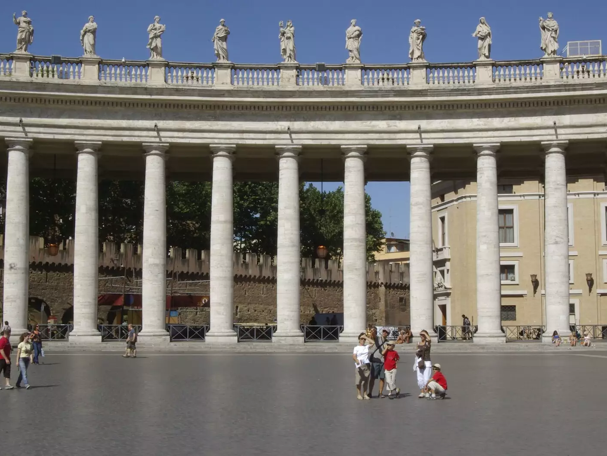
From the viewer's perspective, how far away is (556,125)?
52140 millimetres

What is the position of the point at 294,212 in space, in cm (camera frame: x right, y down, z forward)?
(-49, -83, 5295)

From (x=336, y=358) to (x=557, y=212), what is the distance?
15.8m

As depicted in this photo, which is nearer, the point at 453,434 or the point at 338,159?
the point at 453,434

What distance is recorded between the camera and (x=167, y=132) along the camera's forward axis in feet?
174

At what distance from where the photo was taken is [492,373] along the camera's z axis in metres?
33.9

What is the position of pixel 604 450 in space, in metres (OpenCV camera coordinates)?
(5.18, 3.83, 16.75)

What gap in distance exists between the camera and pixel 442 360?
4221 centimetres

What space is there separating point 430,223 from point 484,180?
3.74m

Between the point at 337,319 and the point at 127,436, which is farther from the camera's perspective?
the point at 337,319

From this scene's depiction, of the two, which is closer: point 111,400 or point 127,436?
point 127,436

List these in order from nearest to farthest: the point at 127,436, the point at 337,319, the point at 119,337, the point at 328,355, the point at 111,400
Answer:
the point at 127,436, the point at 111,400, the point at 328,355, the point at 119,337, the point at 337,319

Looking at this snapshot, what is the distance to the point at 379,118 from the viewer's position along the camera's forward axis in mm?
53388

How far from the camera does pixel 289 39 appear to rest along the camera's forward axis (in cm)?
5411

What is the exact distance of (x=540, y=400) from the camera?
2433 cm

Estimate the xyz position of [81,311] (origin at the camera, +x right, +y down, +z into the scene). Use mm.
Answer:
(-11756, 4395, 51721)

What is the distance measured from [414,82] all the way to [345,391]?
28728mm

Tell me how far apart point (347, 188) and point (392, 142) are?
11.4ft

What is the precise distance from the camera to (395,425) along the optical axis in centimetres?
2038

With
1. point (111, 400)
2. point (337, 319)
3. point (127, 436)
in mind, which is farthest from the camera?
point (337, 319)

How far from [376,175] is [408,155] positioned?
657cm

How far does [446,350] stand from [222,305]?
12205 mm

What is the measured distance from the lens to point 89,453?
55.0 ft
